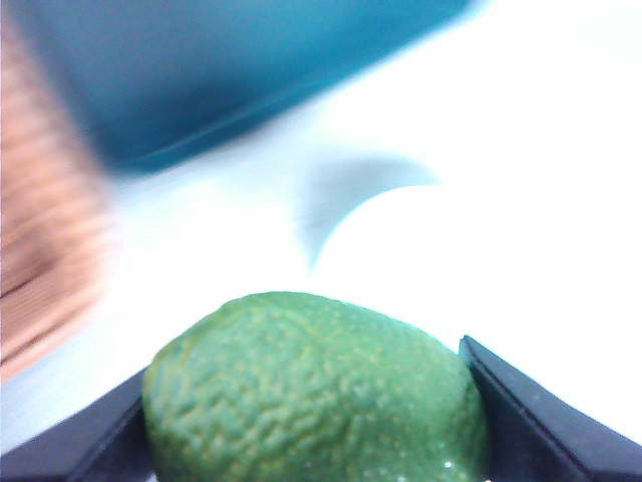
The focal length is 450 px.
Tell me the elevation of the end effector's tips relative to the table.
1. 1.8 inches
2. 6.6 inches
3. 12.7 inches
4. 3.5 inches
2
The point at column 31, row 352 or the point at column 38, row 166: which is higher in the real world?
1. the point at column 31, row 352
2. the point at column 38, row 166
1
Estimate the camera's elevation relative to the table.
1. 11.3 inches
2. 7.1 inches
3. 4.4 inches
1
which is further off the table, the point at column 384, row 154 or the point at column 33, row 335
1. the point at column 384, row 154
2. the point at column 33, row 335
2
